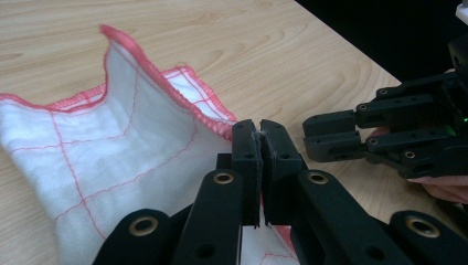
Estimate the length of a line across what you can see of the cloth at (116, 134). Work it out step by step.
Real size: about 14.8 cm
Edges: (35, 189), (199, 79)
Apparent size = sqrt((199 - 35)^2 + (189 - 79)^2) = 197 px
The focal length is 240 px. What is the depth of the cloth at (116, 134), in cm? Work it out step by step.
Depth = focal length * real size / apparent size = 240 * 14.8 / 197 = 18.0 cm
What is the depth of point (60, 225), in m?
0.130
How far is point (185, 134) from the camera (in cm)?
16.1
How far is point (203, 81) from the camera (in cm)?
23.1
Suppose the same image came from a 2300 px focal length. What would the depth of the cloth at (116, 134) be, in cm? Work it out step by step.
Depth = focal length * real size / apparent size = 2300 * 14.8 / 197 = 172.8 cm
